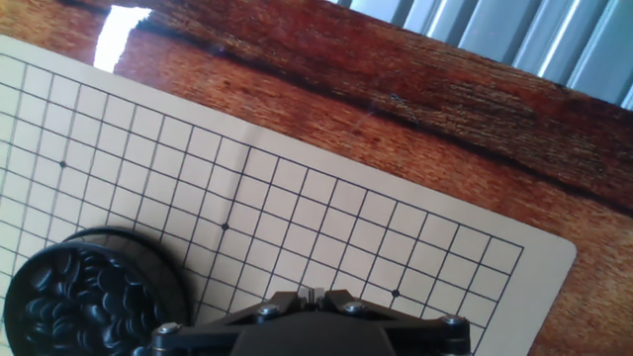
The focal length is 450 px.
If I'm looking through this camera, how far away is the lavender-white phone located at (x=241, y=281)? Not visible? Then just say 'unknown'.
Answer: unknown
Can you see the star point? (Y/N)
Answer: Y
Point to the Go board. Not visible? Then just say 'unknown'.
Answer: (x=297, y=188)
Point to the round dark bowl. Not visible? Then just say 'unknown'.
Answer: (x=84, y=296)
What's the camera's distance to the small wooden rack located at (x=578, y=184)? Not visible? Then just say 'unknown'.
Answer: unknown
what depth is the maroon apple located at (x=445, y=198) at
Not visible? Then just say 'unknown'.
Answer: unknown
